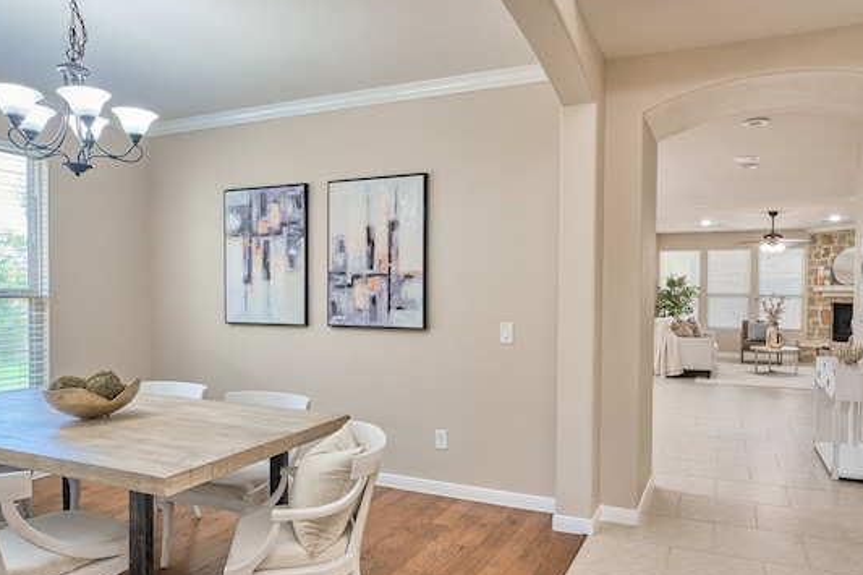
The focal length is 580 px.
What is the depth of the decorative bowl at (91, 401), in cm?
232.8
